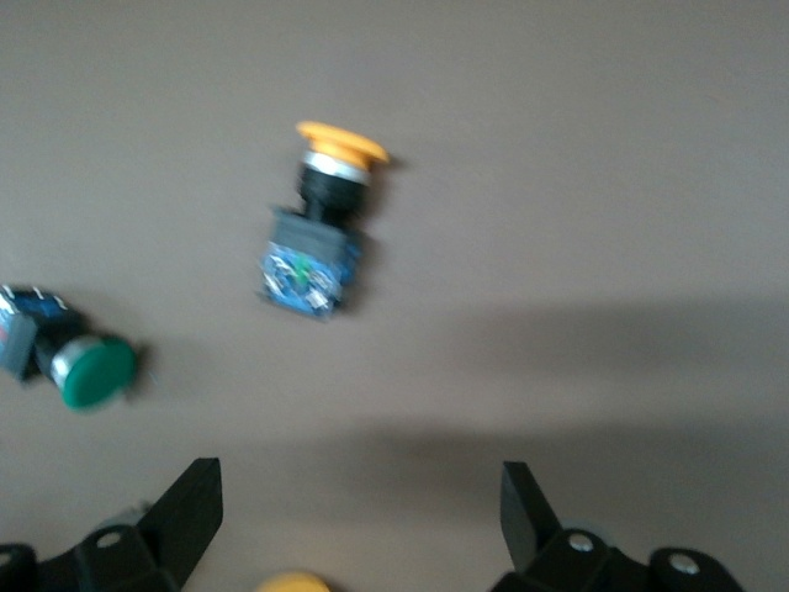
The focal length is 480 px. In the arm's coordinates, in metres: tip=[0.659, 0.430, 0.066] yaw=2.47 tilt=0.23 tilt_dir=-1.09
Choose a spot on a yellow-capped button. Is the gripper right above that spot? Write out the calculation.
Yellow-capped button: at (329, 141)
Spot straight below the gripper: (404, 416)
Offset right in the image ≈ -0.024 m
Offset up in the image ≈ 0.124 m
Image right, in the arm's axes = (cos(yaw), sin(yaw)) = (cos(2.47), sin(2.47)) = (-0.783, 0.622)
Image up, in the arm's axes = (-sin(yaw), cos(yaw)) = (-0.622, -0.783)
Move = offset right × image right + offset up × image up = -0.024 × (-0.783, 0.622) + 0.124 × (-0.622, -0.783) = (-0.058, -0.112) m
Target = tip + move = (0.659, 0.430) + (-0.058, -0.112) = (0.601, 0.318) m
Distance to move = √((-0.058)² + (-0.112)²) = 0.126 m
Lined up (within 0.02 m)? 0.126 ≥ 0.02, so no
